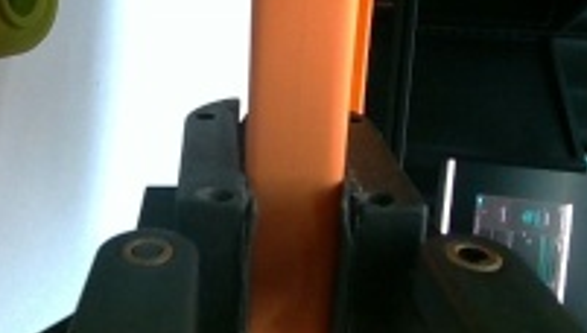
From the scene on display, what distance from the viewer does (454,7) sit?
133.6cm

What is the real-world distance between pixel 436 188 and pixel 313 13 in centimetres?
119.4

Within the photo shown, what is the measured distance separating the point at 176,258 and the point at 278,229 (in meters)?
0.017

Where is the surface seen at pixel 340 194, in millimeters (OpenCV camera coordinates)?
(6, 3, 81)

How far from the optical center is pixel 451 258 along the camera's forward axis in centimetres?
7.2

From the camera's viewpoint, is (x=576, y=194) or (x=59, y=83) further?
(x=576, y=194)

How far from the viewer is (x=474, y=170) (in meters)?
1.210

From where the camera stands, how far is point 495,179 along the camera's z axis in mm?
1209

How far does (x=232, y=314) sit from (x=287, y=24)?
1.38 inches

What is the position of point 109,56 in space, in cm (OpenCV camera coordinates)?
(-6.3, -3.7, 20.9)

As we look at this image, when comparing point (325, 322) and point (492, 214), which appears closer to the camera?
point (325, 322)

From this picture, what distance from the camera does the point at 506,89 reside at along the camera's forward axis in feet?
4.162

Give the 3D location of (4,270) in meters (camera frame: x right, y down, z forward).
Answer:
(-0.076, 0.027, 0.162)

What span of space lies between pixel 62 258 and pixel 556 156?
3.671 ft

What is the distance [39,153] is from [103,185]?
0.045m

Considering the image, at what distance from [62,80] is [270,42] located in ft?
0.412

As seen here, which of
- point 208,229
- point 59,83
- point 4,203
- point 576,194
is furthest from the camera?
point 576,194

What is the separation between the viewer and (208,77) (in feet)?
1.044

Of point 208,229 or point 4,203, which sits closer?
point 208,229

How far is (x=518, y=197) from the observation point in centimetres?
121.0

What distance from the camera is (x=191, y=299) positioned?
0.203ft

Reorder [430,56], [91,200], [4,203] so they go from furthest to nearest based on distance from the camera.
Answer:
[430,56] > [91,200] > [4,203]

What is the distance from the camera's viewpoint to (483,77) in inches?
50.58
